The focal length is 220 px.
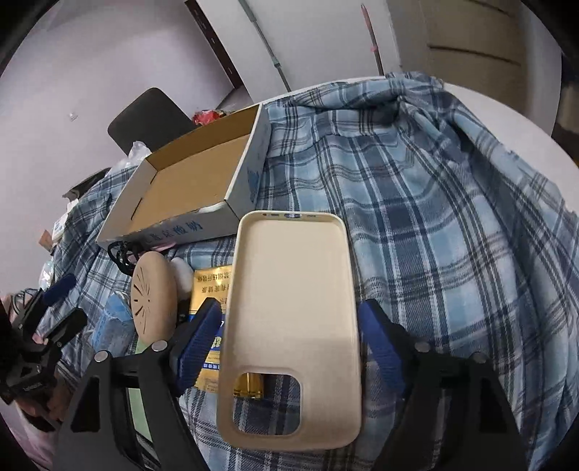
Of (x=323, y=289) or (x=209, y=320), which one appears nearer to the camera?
(x=209, y=320)

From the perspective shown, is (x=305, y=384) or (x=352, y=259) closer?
(x=305, y=384)

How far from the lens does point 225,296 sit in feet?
0.446

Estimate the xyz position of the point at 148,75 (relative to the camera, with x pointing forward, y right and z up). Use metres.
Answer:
(1.580, -1.564, 1.868)

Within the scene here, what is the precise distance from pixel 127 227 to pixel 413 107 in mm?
390

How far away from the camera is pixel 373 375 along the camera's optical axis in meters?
0.096

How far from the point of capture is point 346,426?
81 millimetres

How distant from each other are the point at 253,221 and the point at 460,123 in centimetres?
17.0

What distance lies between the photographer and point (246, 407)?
0.109 metres

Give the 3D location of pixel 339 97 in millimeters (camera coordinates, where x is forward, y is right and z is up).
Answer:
(211, 59, 165)

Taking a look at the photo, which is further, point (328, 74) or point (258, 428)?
point (328, 74)

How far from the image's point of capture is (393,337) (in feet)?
0.258

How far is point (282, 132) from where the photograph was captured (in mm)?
259

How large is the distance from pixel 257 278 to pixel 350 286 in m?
0.053

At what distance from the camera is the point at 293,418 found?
97 mm

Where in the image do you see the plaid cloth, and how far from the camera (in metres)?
(452, 235), 0.117 metres

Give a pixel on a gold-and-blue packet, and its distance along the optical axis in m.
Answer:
(211, 286), 0.143 m

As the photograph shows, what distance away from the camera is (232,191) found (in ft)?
0.516

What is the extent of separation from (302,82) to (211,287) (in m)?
1.331
